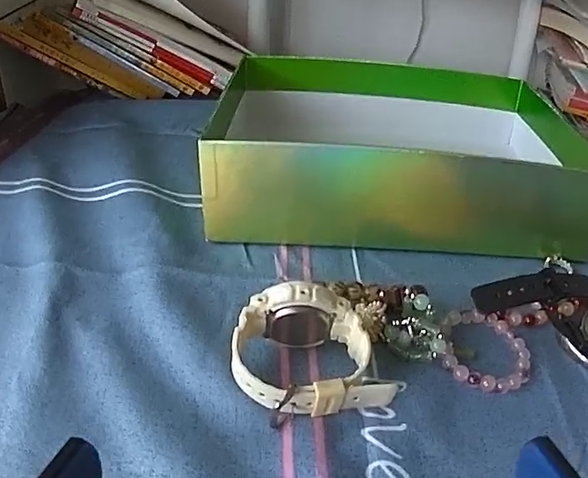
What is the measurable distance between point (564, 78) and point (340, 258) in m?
0.408

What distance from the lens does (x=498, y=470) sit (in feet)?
0.644

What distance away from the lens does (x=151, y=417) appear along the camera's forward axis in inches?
8.54

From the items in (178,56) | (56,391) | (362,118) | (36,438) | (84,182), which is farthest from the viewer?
(178,56)

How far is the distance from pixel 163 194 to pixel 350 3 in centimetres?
42.1

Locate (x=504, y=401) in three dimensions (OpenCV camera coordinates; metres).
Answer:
(0.105, 0.079, 0.230)

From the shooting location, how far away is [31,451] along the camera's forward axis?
0.196m

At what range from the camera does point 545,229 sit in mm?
312

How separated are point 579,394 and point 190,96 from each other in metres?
0.482

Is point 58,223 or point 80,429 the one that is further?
point 58,223

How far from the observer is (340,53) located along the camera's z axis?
0.680m

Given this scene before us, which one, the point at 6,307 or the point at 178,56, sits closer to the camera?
the point at 6,307

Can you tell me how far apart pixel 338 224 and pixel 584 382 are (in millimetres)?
176

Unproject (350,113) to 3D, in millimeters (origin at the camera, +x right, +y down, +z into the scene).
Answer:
(52, -118, 467)

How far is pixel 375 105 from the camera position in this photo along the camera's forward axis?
1.540ft

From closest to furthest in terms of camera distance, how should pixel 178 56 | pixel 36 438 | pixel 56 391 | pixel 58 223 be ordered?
1. pixel 36 438
2. pixel 56 391
3. pixel 58 223
4. pixel 178 56

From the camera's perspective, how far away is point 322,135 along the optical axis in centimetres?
46.2

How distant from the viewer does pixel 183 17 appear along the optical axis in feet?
1.677

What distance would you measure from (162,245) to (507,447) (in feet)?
0.773

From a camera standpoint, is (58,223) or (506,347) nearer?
(506,347)

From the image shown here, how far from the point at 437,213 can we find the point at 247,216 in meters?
0.119

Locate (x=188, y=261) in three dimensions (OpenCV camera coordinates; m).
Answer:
(-0.066, 0.013, 0.313)

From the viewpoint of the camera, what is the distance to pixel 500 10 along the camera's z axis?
619 mm
